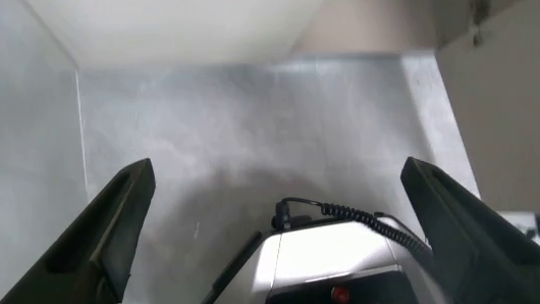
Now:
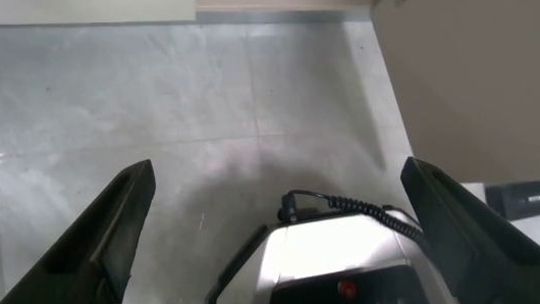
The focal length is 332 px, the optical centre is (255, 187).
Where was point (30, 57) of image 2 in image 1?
[119, 94]
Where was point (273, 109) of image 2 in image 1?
[339, 139]
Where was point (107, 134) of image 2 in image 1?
[190, 165]
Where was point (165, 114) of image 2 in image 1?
[242, 146]
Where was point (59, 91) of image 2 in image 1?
[146, 125]
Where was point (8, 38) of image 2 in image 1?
[100, 77]
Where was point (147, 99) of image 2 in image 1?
[226, 132]
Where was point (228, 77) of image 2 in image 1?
[299, 109]
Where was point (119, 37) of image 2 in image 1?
[202, 74]
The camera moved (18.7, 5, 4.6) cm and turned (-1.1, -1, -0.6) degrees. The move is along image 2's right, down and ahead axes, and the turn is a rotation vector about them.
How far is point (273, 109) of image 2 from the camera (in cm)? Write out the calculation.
In image 1: (339, 139)
Lens distortion: small
With the camera's turn undone = (339, 139) rotated by (1.1, 1, 0.6) degrees = (346, 133)
Parallax in x = 346 − 273 = 73 px
Pixels from centre = 346 − 255 = 91 px
Depth = (focal length × move right − pixels from centre × move ahead) ÷ parallax = (332 × 18.7 − 91 × 4.6) ÷ 73 = (6208.4 − 418.6) ÷ 73 = 5789.8 ÷ 73 = 79.3 cm
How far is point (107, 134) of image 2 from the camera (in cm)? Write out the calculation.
In image 1: (190, 165)
Lens distortion: small
With the camera's turn undone = (190, 165) rotated by (1.1, 1, 0.6) degrees = (196, 158)
Parallax in x = 196 − 107 = 89 px
Pixels from centre = 196 − 255 = -59 px
Depth = (focal length × move right − pixels from centre × move ahead) ÷ parallax = (332 × 18.7 − (-59) × 4.6) ÷ 89 = (6208.4 − (-271.4)) ÷ 89 = 6479.8 ÷ 89 = 72.8 cm
